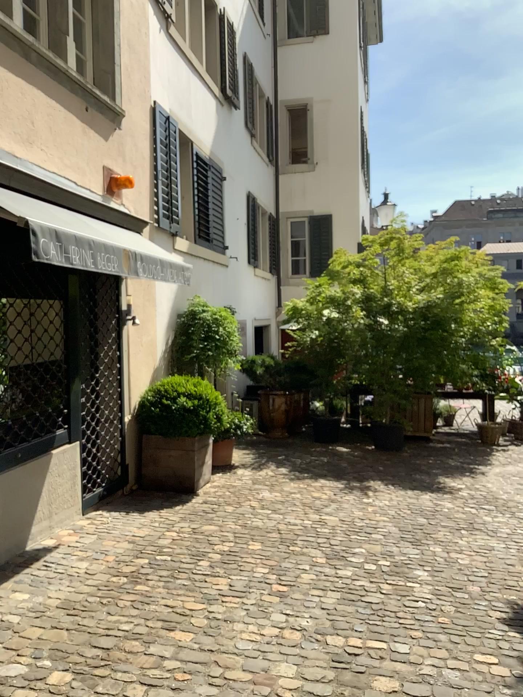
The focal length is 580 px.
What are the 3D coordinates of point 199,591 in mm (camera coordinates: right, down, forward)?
(-377, 1445, 3449)

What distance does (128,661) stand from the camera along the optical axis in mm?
2676

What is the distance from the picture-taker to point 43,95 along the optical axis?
435cm

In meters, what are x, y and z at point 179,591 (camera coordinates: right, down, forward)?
(-0.49, 1.44, 3.44)

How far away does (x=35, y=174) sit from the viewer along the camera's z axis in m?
4.05

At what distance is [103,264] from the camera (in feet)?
12.8

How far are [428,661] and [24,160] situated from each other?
12.7 feet

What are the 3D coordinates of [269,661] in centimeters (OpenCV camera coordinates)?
(3, 146, 271)

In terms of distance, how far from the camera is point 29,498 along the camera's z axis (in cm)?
417

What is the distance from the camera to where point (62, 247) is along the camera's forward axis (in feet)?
11.0

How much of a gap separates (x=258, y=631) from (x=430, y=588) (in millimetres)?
1255

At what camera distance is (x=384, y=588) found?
142 inches

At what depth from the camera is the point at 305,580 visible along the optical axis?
3693mm

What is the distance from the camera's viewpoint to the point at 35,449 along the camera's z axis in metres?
4.32

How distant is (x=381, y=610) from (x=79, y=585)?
5.87 feet
